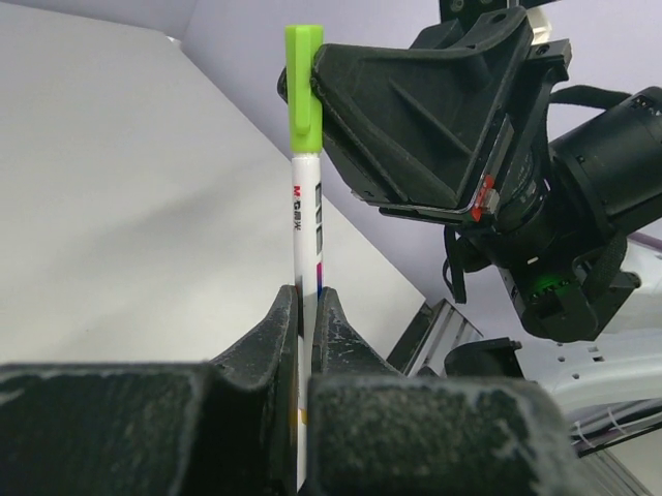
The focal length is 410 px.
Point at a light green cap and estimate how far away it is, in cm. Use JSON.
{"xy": [302, 38], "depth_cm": 12.6}
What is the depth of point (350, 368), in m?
0.079
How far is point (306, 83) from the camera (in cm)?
12.7
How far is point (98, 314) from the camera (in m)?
0.341
